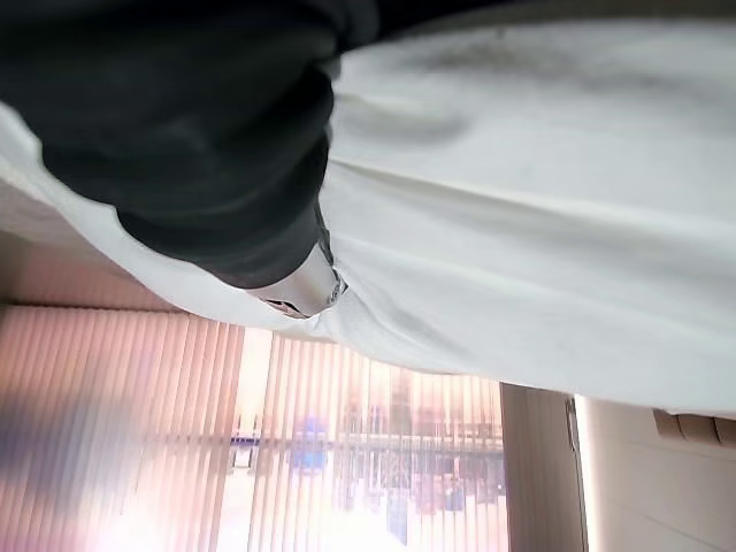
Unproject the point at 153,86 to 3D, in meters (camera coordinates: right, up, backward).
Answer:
(-0.060, 0.063, -0.110)

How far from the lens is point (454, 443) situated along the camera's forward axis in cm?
197.1

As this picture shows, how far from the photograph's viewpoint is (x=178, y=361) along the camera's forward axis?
6.661ft

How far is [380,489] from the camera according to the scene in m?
1.897

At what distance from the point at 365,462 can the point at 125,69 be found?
206.7 cm

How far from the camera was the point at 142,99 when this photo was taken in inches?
4.47

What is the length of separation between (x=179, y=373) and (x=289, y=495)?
879mm

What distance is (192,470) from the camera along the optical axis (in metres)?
1.890

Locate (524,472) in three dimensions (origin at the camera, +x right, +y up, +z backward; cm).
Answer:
(86.8, -88.4, -180.9)

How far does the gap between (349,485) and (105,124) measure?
206.8 cm

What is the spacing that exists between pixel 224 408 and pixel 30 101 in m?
2.064

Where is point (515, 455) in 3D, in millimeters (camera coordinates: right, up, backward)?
(836, -818, -1840)

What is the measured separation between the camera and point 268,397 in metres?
2.000

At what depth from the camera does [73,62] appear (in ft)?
0.343

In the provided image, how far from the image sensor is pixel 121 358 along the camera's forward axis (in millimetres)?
2023

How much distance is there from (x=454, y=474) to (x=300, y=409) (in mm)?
887

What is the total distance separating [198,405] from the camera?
197.6 centimetres
